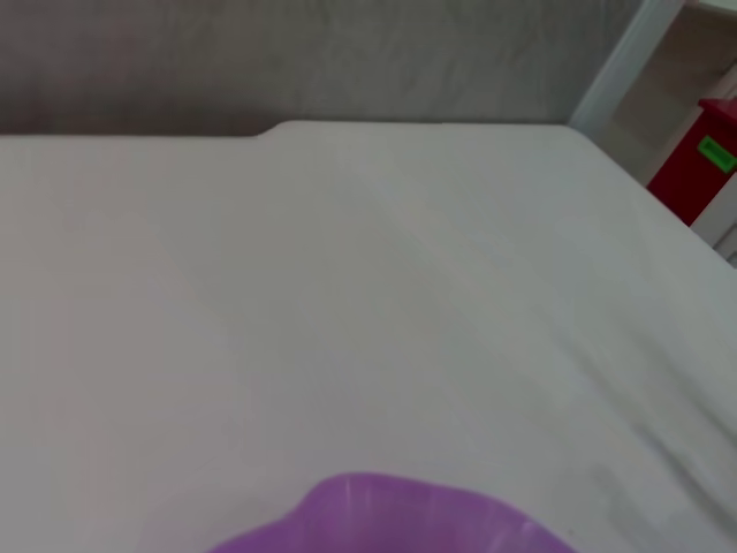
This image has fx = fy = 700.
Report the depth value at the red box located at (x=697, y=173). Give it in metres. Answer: 1.186
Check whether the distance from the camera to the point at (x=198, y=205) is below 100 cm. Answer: Yes.
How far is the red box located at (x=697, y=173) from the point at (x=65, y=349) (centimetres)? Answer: 112.7
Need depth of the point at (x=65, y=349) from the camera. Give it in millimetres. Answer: 328
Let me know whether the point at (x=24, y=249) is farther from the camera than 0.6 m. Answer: No.
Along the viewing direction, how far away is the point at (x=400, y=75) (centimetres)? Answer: 59.5
